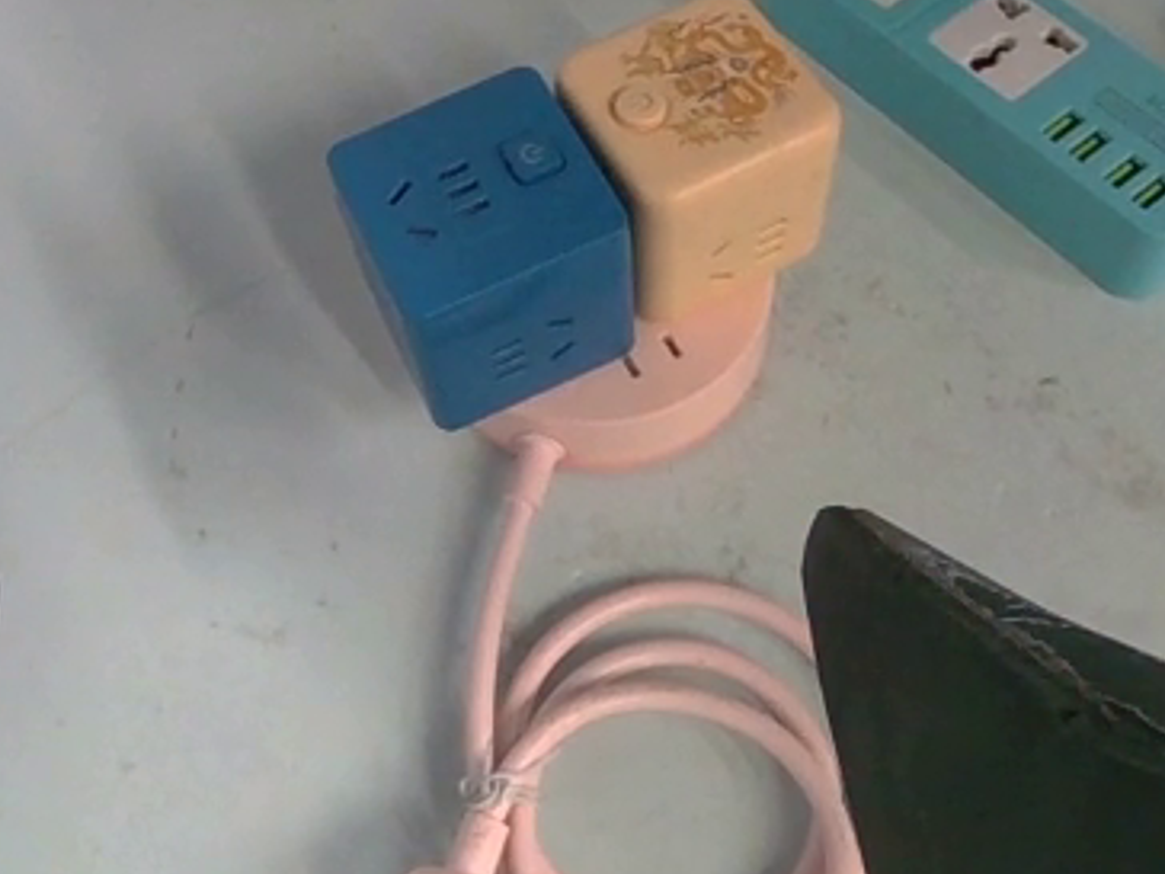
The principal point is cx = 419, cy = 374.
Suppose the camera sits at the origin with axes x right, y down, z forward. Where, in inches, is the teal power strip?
(7.0, -3.3, 15.6)
